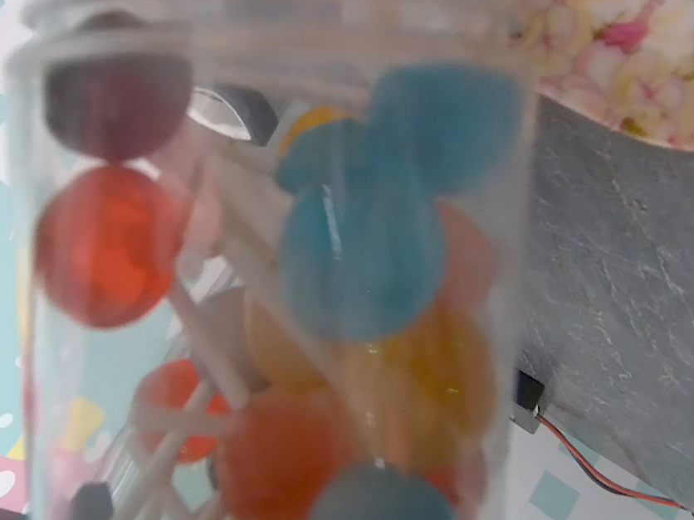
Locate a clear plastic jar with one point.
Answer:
(273, 2)

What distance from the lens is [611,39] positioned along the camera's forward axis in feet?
0.429

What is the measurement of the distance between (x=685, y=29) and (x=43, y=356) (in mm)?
132

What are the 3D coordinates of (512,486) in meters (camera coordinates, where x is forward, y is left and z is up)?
(0.550, -0.141, -0.186)

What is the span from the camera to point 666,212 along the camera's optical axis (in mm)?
180

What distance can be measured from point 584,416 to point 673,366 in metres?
0.149

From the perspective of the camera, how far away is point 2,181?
42.6cm

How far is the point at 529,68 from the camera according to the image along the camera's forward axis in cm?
14.1

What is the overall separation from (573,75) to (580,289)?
135 mm

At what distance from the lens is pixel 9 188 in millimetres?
434

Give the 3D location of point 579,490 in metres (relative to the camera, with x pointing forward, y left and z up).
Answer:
(0.536, -0.191, -0.181)

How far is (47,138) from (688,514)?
576 mm

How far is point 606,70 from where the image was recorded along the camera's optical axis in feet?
0.433

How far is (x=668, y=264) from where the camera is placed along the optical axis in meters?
0.202

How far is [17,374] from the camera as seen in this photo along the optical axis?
1.700 feet
